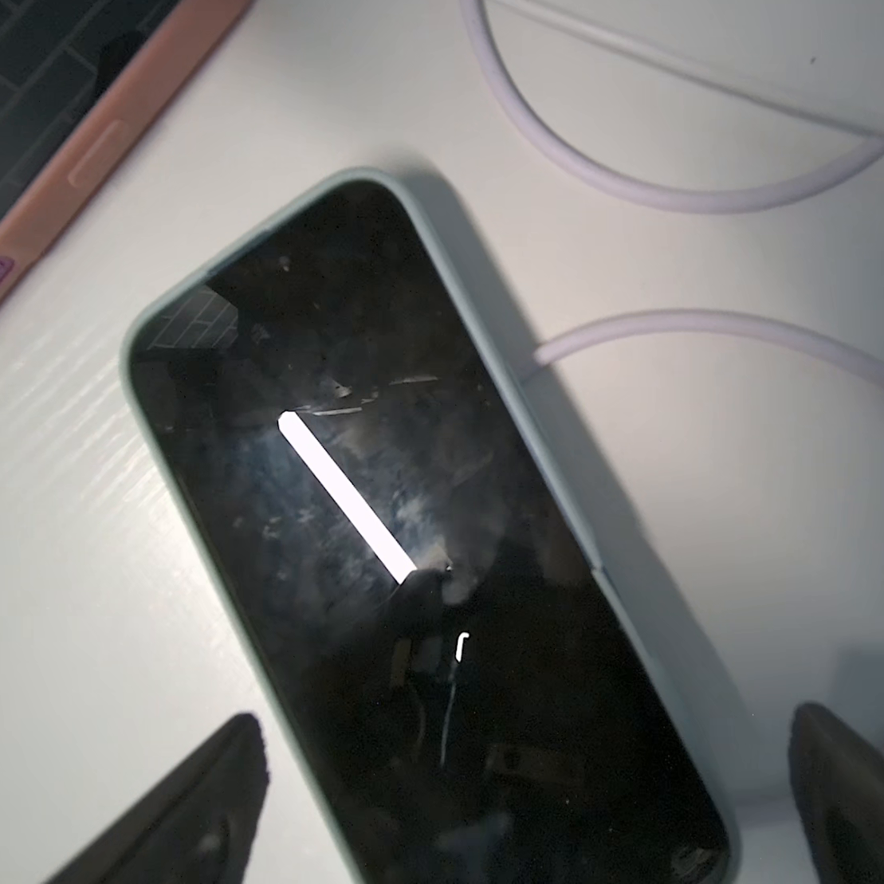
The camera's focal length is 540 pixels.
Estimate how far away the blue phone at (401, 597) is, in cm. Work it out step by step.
Real size ~ 6.8 cm
Edges: (260, 669), (564, 515)
Apparent size = sqrt((564 - 260)**2 + (669 - 515)**2) = 341 px
Depth = focal length * real size / apparent size = 540 * 6.8 / 341 = 10.8 cm
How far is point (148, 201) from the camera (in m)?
0.12
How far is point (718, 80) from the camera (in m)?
0.12
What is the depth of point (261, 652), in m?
0.11
